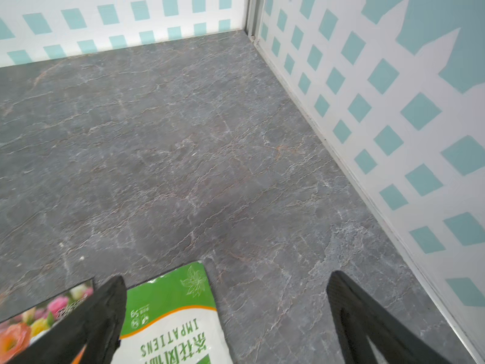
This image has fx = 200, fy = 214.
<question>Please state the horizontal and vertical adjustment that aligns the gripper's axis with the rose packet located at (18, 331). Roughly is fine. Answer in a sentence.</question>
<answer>Aligning the claw with the rose packet located at (18, 331) in gripper coordinates takes 20 centimeters to the left and 12 centimeters down.</answer>
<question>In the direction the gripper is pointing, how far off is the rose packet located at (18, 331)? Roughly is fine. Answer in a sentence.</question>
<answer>The axial distance from the jaws to the rose packet located at (18, 331) is 5 centimeters.</answer>
